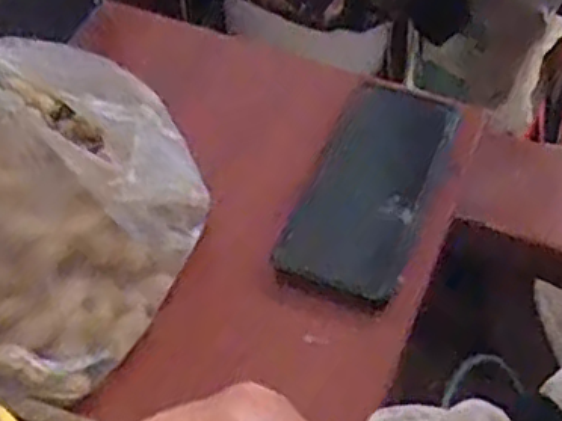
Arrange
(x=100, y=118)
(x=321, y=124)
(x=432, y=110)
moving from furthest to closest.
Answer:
(x=321, y=124), (x=432, y=110), (x=100, y=118)

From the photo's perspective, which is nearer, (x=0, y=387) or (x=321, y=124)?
(x=0, y=387)

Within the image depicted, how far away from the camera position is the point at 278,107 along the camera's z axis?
0.698 m

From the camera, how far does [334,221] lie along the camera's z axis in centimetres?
56.2

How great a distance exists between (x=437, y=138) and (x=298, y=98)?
141 millimetres

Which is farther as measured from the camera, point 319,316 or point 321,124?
point 321,124

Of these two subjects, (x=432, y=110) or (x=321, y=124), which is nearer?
(x=432, y=110)

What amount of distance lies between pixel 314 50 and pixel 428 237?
321 mm

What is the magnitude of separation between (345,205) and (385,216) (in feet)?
0.088

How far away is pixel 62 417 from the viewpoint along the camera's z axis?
0.485m

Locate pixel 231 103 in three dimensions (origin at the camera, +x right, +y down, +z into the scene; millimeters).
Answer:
(-39, -86, 705)

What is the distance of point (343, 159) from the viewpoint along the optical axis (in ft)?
1.855

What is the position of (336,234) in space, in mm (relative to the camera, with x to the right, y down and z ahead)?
(36, 15, 563)

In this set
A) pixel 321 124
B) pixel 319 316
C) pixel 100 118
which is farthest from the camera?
pixel 321 124

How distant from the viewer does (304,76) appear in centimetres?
68.4

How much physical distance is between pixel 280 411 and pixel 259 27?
1.830 feet

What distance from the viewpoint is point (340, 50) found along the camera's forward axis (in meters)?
0.807

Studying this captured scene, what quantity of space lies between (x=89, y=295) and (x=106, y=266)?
0.021 metres

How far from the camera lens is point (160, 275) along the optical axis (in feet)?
1.758

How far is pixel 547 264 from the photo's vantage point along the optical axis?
0.739 metres

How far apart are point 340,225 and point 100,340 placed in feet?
0.523

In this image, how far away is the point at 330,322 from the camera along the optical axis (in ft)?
1.761

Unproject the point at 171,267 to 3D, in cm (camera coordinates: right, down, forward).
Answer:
(-6.5, 3.4, 54.3)
